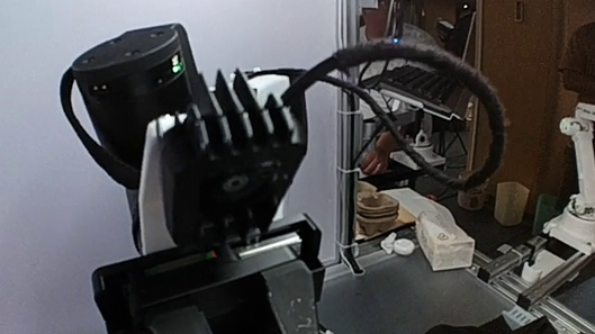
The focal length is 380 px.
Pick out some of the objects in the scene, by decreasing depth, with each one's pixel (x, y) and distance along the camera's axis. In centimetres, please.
1. white plastic object: [512, 198]; 236.1 cm
2. white plastic object: [388, 244]; 85.4 cm
3. white plastic object: [403, 247]; 83.9 cm
4. white tissue box: [444, 244]; 73.9 cm
5. white plastic object: [530, 274]; 70.1 cm
6. black keyboard: [440, 95]; 63.9 cm
7. white plastic object: [516, 317]; 60.1 cm

